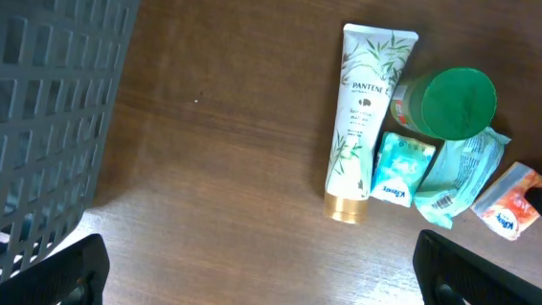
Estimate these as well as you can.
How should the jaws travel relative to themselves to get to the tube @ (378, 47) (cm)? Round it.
right by 12 / up by 2 / forward by 27
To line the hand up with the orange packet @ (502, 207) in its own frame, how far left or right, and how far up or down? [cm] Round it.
right by 27 / down by 15
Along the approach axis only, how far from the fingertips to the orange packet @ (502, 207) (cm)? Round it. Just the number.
21
